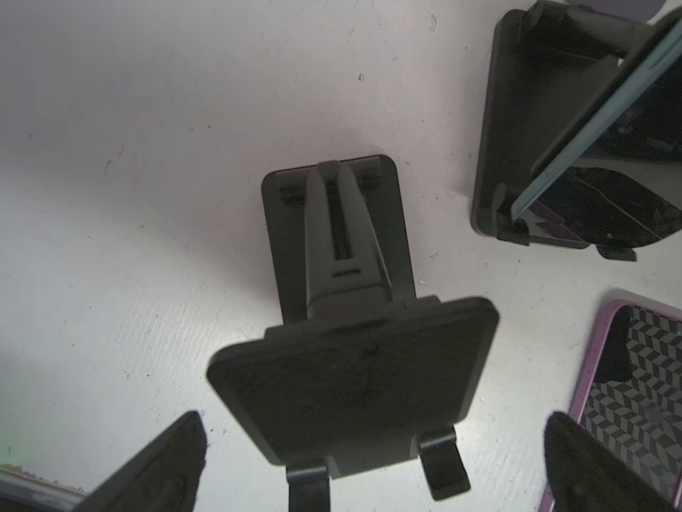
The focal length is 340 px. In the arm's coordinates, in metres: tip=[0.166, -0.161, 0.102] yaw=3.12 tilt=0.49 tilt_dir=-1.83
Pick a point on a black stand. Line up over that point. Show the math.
Black stand: at (351, 391)
Going straight down, the gripper lands at: (362, 419)
Offset right in the image ≈ -0.003 m
Offset up in the image ≈ 0.012 m
Image right, in the arm's axes = (cos(yaw), sin(yaw)) = (cos(3.12), sin(3.12)) = (-1.000, 0.022)
Image up, in the arm's axes = (-sin(yaw), cos(yaw)) = (-0.022, -1.000)
Move = offset right × image right + offset up × image up = -0.003 × (-1.000, 0.022) + 0.012 × (-0.022, -1.000) = (0.003, -0.012) m
New position = tip + move = (0.166, -0.161) + (0.003, -0.012) = (0.169, -0.173) m
Distance to move = √(0.003² + (-0.012)²) = 0.012 m
Lined up before moving (within 0.02 m)? 0.012 < 0.02, so yes
